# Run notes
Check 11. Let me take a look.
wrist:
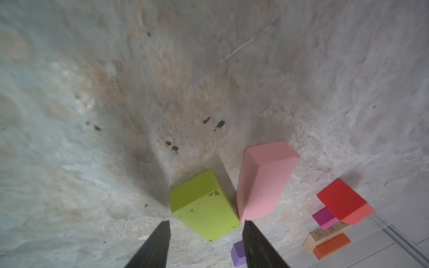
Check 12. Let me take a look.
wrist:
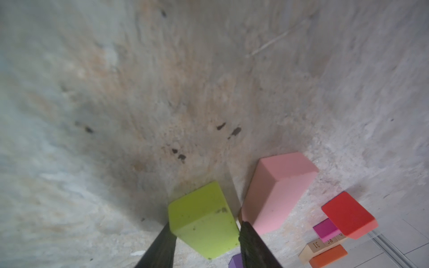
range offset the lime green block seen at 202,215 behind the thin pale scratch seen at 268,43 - 2.2 cm
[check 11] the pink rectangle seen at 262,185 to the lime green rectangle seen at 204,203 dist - 3.8 cm
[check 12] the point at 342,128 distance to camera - 9.1 cm
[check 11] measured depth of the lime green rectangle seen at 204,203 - 8.7 cm
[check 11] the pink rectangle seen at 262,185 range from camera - 9.5 cm
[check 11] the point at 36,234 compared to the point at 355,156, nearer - the point at 36,234
